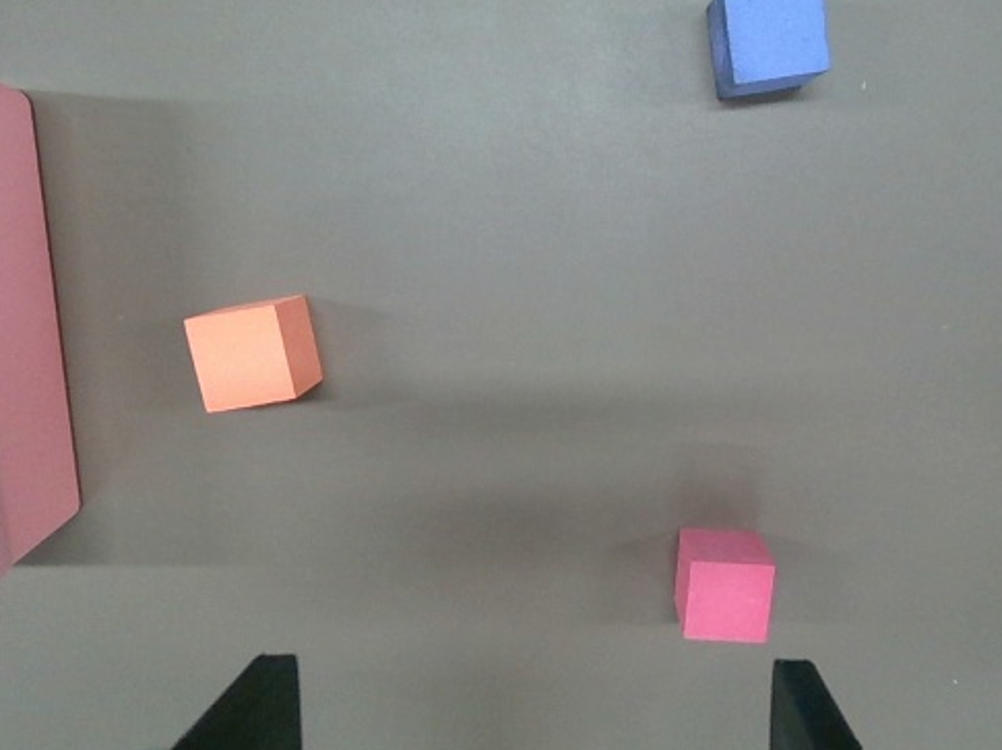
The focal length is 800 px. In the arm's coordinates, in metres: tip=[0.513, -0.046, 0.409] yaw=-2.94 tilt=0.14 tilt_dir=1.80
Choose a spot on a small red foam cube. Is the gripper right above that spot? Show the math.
Small red foam cube: pixel (724, 585)
Where the gripper would land: (571, 329)
Error right in the image ≈ 0.100 m
Error up in the image ≈ -0.168 m
Image right, in the arm's axes = (cos(yaw), sin(yaw)) = (cos(-2.94), sin(-2.94)) = (-0.980, -0.200)
Image up, in the arm's axes = (-sin(yaw), cos(yaw)) = (0.200, -0.980)
Move = error right × image right + error up × image up = 0.100 × (-0.980, -0.200) + (-0.168) × (0.200, -0.980) = (-0.132, 0.145) m
Goal = tip + move = (0.513, -0.046) + (-0.132, 0.145) = (0.381, 0.099) m
Length of the move = √((-0.132)² + 0.145²) = 0.196 m
Lined up (within 0.02 m)? 0.196 ≥ 0.02, so no
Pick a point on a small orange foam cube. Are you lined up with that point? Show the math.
Small orange foam cube: pixel (253, 354)
Where the gripper would land: (571, 329)
Error right in the image ≈ -0.201 m
Error up in the image ≈ -0.001 m
Image right, in the arm's axes = (cos(yaw), sin(yaw)) = (cos(-2.94), sin(-2.94)) = (-0.980, -0.200)
Image up, in the arm's axes = (-sin(yaw), cos(yaw)) = (0.200, -0.980)
Move = error right × image right + error up × image up = -0.201 × (-0.980, -0.200) + (-0.001) × (0.200, -0.980) = (0.197, 0.041) m
Goal = tip + move = (0.513, -0.046) + (0.197, 0.041) = (0.710, -0.005) m
Length of the move = √(0.197² + 0.041²) = 0.201 m
Lined up (within 0.02 m)? 0.201 ≥ 0.02, so no
